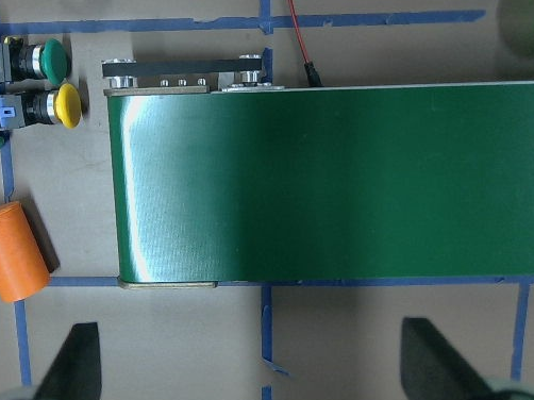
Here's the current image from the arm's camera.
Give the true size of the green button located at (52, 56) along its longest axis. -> 37 millimeters
